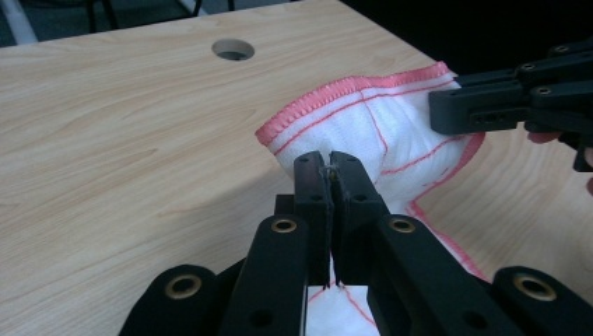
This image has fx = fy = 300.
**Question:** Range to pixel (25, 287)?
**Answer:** Somewhere near 16.8 cm.

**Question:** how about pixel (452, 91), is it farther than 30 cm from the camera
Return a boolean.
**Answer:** false

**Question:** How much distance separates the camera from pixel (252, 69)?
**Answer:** 34.0 cm.

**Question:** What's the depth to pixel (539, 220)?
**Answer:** Estimated at 26.9 cm.

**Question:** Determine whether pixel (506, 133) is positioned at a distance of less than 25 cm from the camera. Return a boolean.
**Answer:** false

